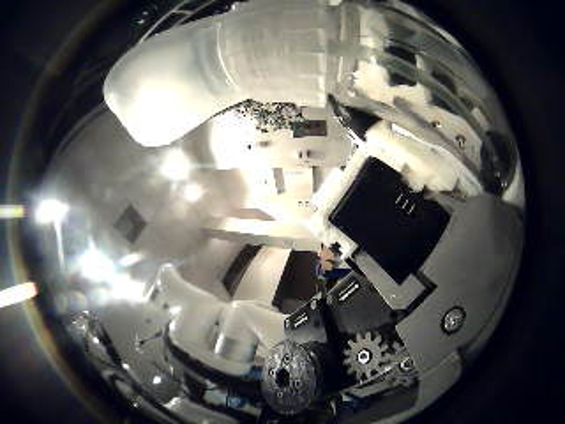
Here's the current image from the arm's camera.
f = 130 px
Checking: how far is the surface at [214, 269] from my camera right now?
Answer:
3837 millimeters
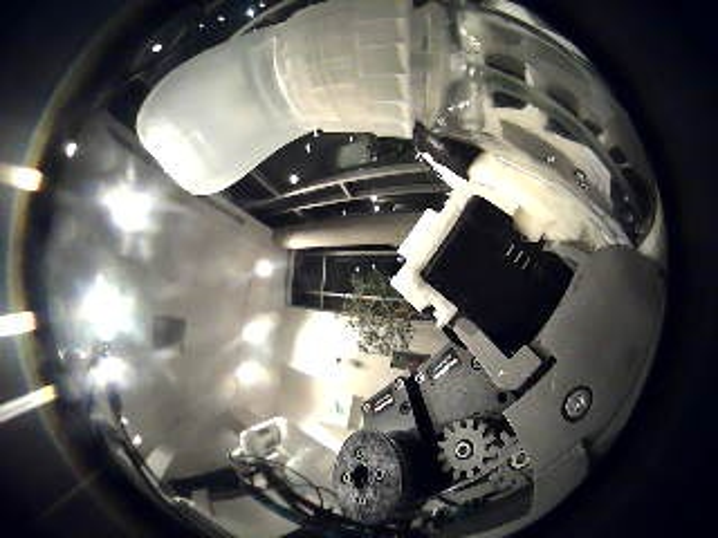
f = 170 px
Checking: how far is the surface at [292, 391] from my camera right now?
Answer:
3204 millimeters
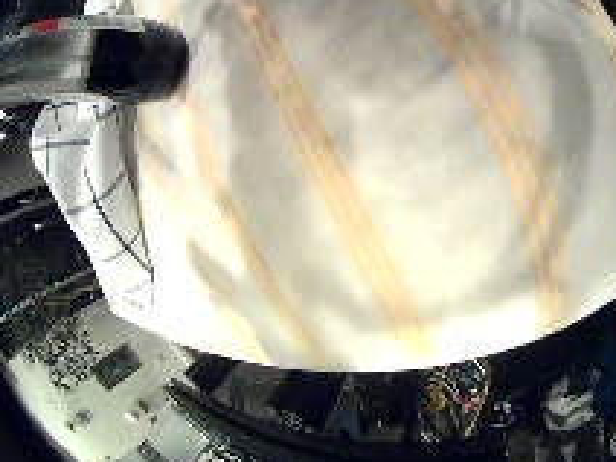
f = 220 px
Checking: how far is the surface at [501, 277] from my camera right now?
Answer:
64 millimeters
